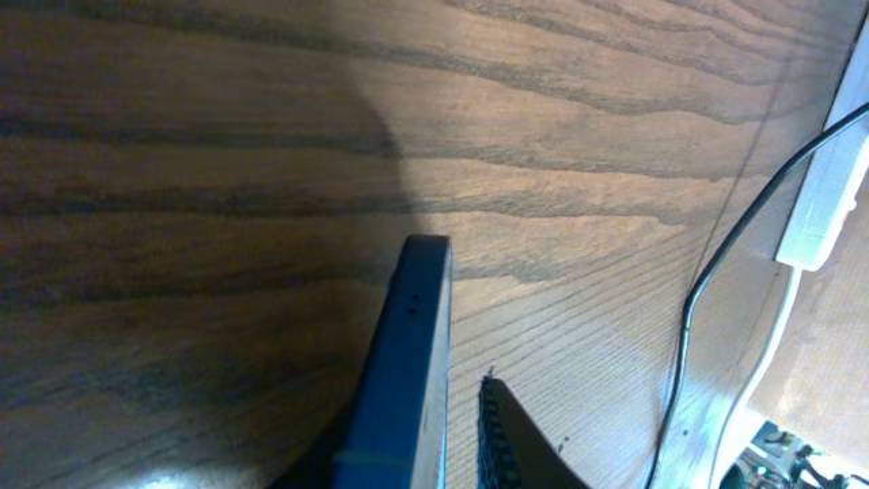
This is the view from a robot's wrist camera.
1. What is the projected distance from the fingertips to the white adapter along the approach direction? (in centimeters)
About 22.6 centimetres, forward only.
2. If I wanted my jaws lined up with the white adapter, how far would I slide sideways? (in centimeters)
Roughly 27.7 centimetres to the right for the white adapter.
